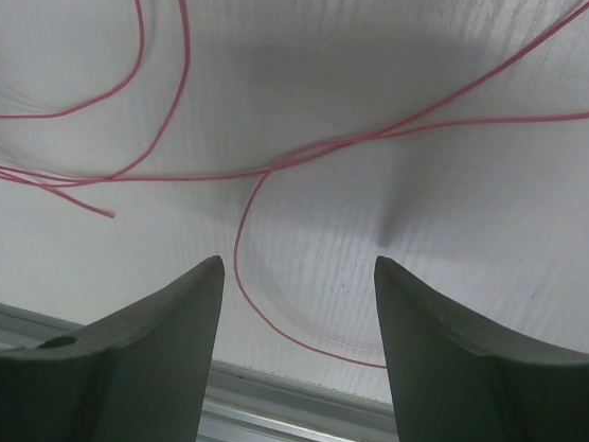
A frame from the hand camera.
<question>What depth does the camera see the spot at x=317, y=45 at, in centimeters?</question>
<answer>12.6 cm</answer>
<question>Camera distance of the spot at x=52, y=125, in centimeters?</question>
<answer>16.1 cm</answer>
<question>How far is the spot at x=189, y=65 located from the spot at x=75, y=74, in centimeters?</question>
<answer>4.5 cm</answer>
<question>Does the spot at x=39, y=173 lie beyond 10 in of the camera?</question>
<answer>no</answer>
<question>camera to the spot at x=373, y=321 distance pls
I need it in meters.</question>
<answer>0.182 m</answer>
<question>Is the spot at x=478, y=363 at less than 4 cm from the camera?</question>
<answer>no</answer>
